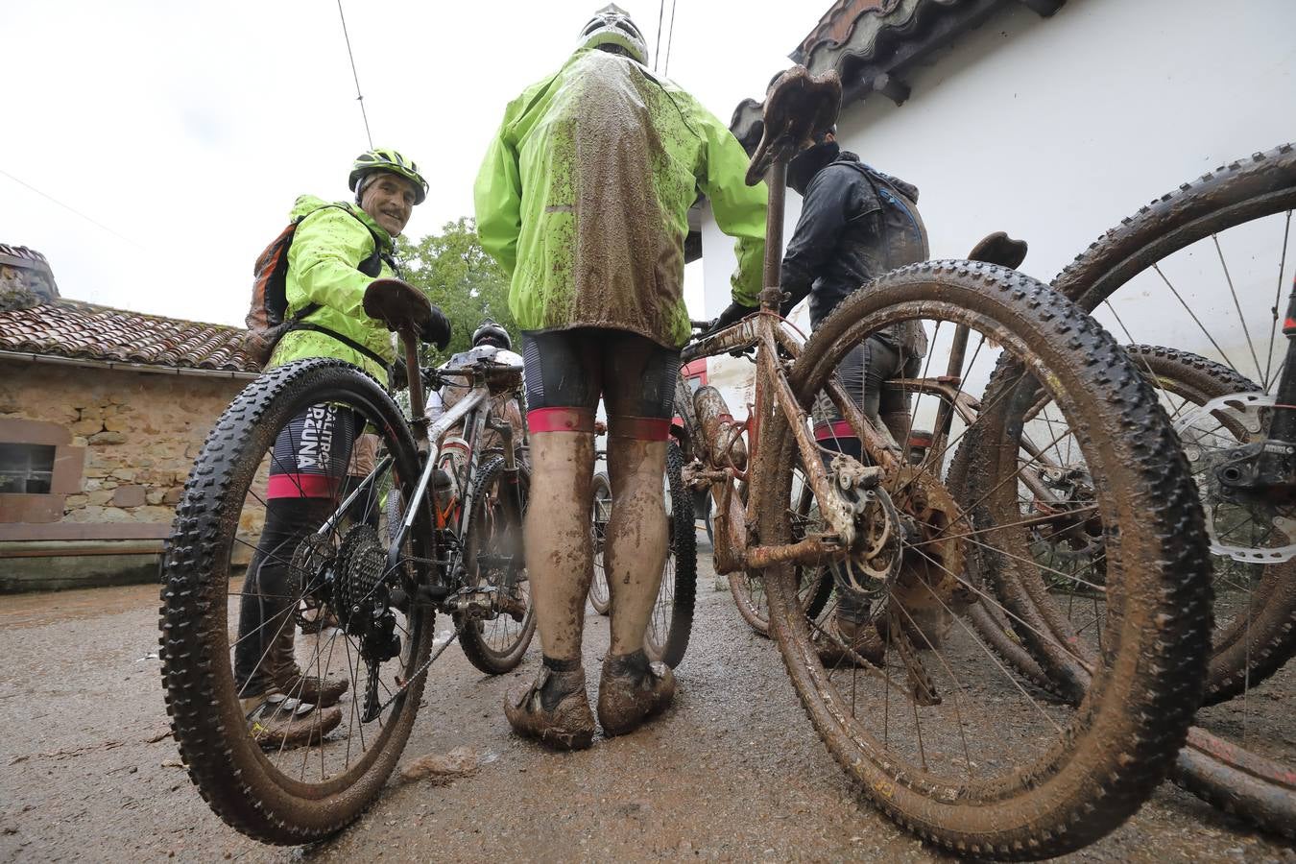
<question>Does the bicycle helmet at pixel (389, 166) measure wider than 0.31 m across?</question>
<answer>no</answer>
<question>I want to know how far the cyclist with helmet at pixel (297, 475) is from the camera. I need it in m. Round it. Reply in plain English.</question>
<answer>From the viewpoint of this photo, the cyclist with helmet at pixel (297, 475) is 1.7 m away.</answer>
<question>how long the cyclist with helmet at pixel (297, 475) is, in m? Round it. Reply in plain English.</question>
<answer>The span of the cyclist with helmet at pixel (297, 475) along its longest direction is 1.5 m.</answer>
